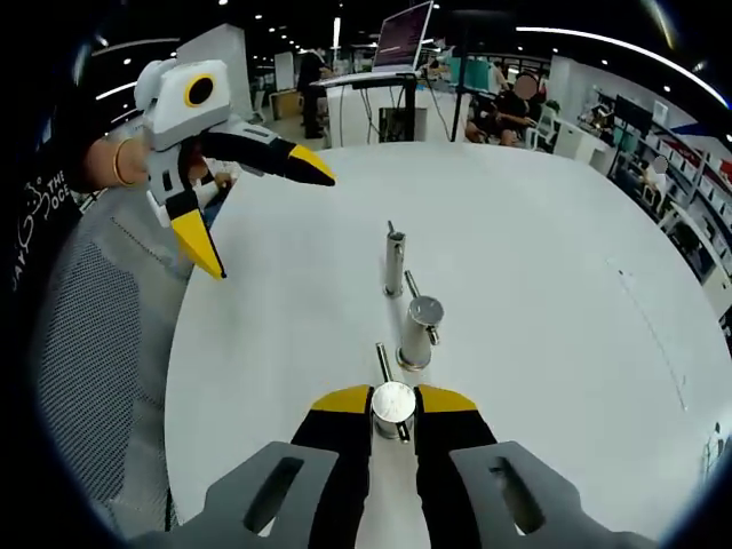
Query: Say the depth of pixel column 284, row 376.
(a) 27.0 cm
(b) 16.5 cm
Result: b
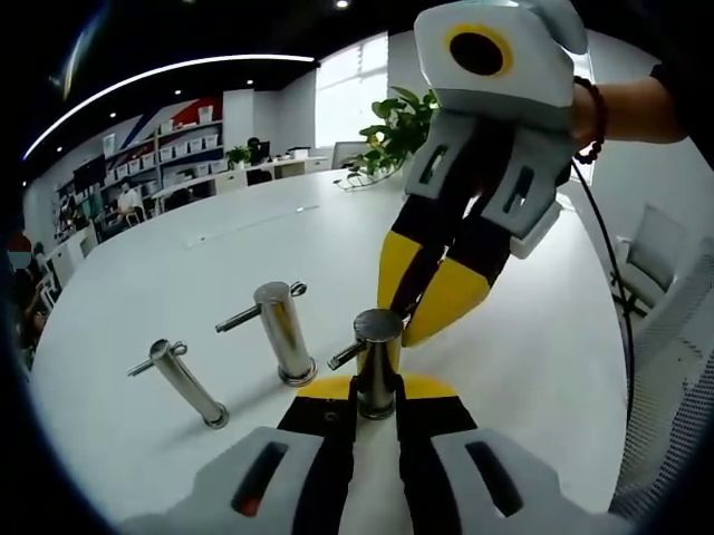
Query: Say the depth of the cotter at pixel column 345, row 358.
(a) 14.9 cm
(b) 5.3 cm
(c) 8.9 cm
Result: c
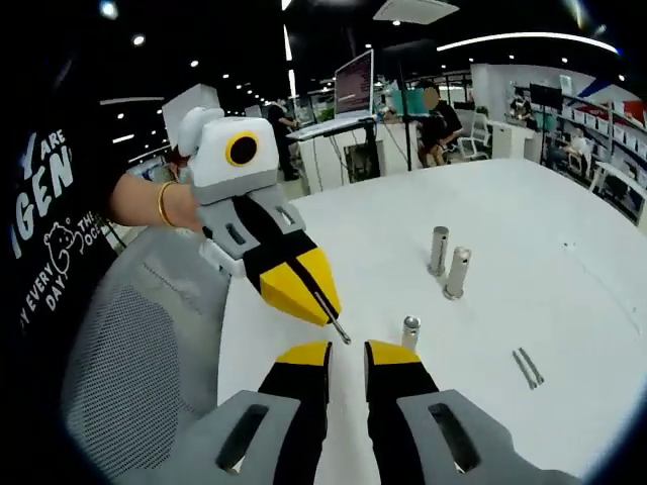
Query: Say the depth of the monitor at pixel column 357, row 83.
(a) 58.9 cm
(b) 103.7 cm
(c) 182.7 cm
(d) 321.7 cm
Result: a
